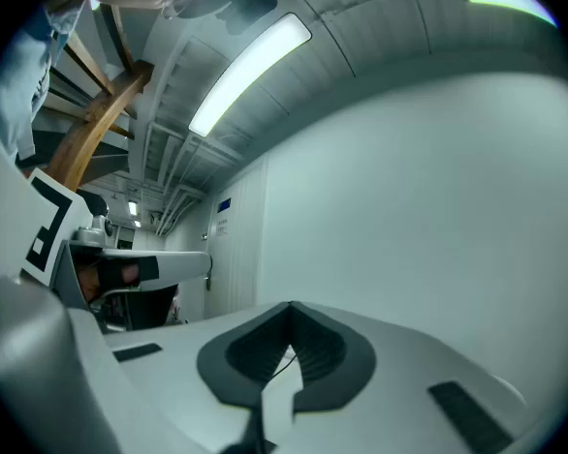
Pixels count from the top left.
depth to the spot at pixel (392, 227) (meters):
0.498
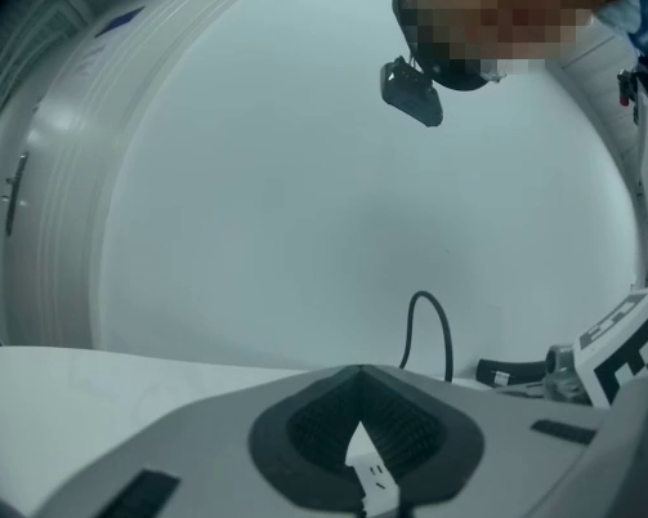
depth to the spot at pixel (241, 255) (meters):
0.311
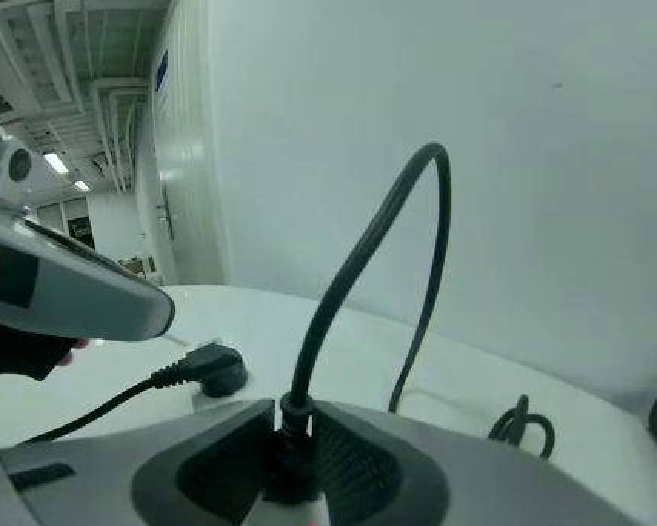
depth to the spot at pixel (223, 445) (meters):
0.058
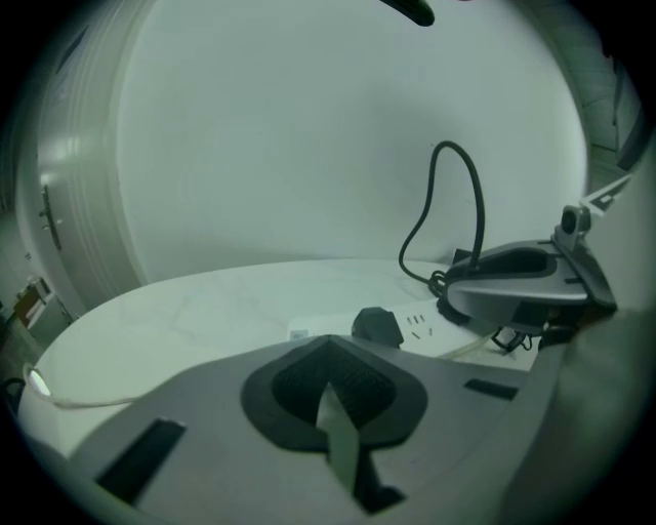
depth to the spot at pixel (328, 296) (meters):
0.219
